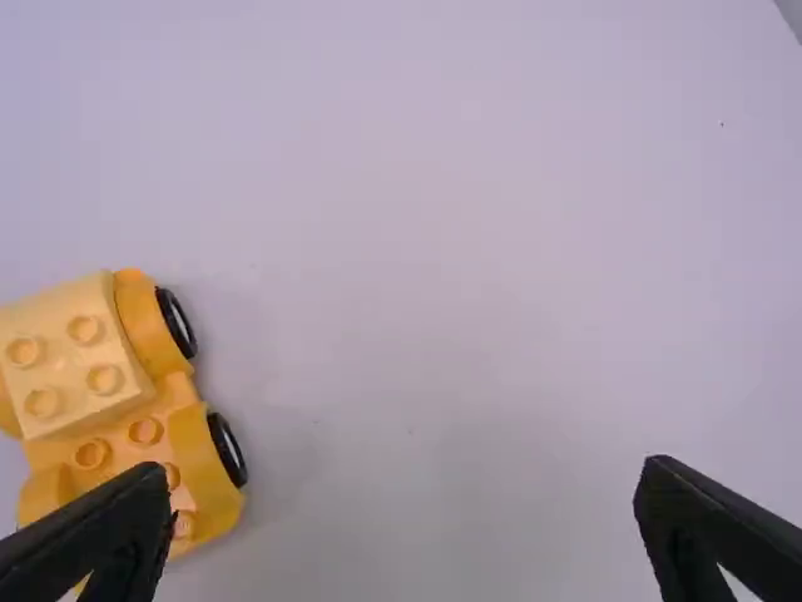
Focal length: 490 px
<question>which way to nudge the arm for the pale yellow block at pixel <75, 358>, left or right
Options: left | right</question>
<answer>left</answer>
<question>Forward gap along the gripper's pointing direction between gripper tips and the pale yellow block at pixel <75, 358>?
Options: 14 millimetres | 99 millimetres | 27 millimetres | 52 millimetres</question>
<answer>52 millimetres</answer>
